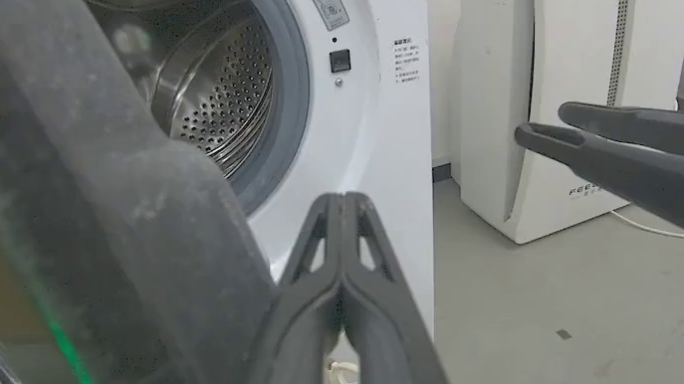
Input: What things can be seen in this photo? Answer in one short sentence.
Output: There is a front-loading washing machine, a white upright appliance, dark gripper fingers, a white cable and a grey floor.
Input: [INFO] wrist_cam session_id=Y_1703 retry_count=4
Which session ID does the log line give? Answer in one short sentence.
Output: The session ID in the log line is Y_1703.
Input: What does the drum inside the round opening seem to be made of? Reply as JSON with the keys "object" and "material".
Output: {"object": "drum", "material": "metal"}
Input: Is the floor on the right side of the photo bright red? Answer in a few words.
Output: No, it's grey.
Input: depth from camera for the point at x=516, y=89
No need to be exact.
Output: Around 0.84 meters.
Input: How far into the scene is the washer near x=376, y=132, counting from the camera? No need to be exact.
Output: That's 0.53 meters.
